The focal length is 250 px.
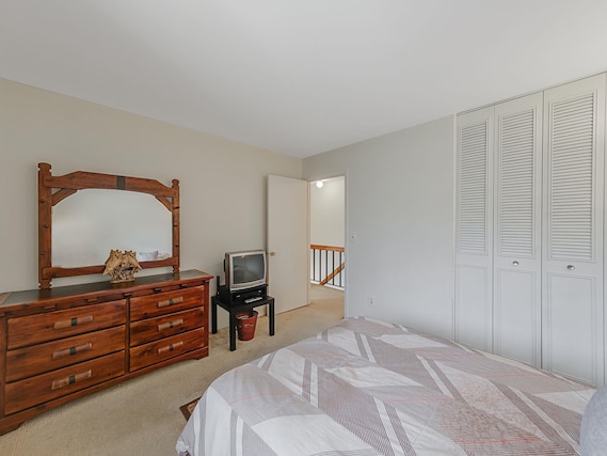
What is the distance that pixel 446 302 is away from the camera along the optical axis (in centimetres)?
270

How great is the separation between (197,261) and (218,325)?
90 cm

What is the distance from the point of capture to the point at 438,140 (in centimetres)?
275

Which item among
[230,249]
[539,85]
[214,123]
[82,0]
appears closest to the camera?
[82,0]

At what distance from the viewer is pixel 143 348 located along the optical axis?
6.72 ft

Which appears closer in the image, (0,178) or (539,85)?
(0,178)

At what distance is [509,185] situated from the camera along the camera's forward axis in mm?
2367

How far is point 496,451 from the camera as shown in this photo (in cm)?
83

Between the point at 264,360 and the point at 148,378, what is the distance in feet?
4.79

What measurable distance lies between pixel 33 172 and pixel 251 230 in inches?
87.3

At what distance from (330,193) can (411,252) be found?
363 cm

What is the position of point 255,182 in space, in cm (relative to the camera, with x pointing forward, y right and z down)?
(359, -71, -66)

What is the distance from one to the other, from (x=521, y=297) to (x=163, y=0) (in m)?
3.34

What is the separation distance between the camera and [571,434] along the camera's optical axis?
2.99 ft

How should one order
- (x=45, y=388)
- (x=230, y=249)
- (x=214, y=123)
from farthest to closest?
(x=230, y=249) → (x=214, y=123) → (x=45, y=388)

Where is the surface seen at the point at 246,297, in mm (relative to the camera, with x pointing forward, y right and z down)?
(2950, -683, 827)

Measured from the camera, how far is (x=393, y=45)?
1.60 m

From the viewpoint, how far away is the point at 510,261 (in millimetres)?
2375

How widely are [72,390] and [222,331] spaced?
5.08 feet

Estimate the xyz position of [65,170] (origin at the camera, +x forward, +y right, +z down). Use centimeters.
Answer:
(209, -209, -50)

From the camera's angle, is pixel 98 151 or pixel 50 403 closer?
pixel 50 403

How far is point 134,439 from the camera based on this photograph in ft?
4.93
